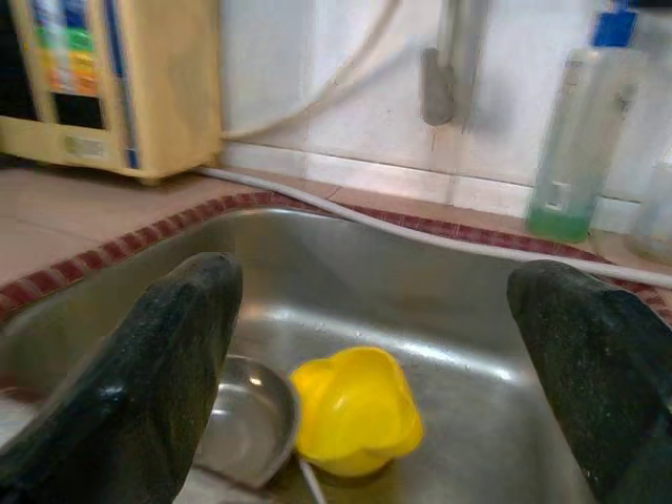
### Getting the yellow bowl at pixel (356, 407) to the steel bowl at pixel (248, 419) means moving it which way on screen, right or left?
left

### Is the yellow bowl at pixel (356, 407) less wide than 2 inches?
no

